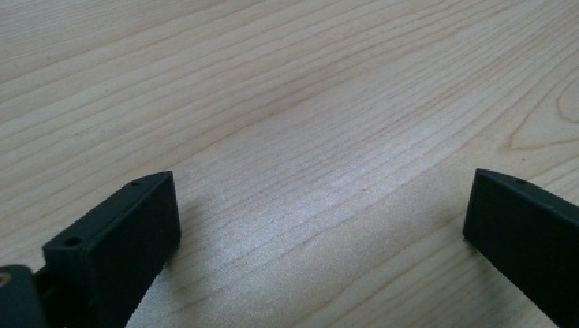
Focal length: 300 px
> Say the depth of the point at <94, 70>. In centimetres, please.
14.7
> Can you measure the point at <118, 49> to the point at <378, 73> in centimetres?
13.5
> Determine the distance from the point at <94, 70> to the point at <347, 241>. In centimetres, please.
14.6
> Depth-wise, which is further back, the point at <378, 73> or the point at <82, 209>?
point at <378, 73>
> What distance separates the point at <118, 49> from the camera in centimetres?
15.3
